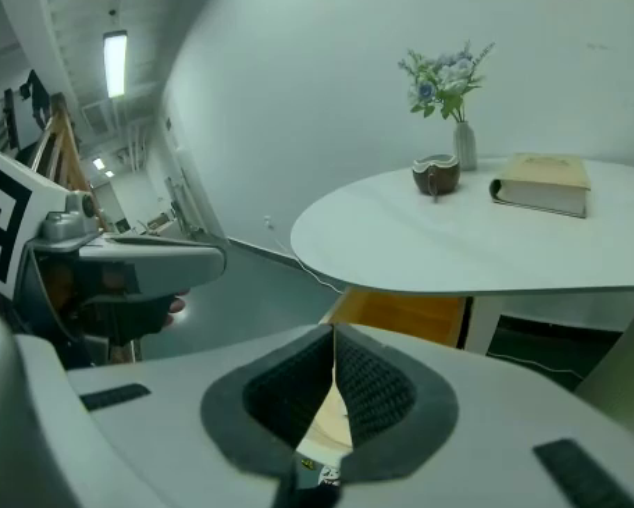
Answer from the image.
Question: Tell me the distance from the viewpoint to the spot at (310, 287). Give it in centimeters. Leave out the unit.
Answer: 144

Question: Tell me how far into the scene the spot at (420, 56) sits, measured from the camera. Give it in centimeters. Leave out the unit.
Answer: 32

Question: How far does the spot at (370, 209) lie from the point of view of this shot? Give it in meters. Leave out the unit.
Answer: 0.42

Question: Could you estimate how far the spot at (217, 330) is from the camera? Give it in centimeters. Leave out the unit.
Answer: 132

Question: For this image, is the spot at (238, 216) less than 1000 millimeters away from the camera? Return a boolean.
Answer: False

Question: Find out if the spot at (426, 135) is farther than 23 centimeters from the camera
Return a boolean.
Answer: True

